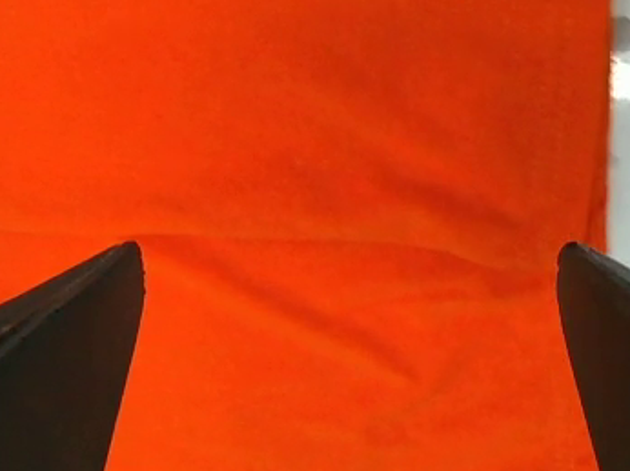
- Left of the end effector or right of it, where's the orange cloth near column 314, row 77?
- left
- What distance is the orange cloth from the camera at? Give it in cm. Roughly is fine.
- 25 centimetres
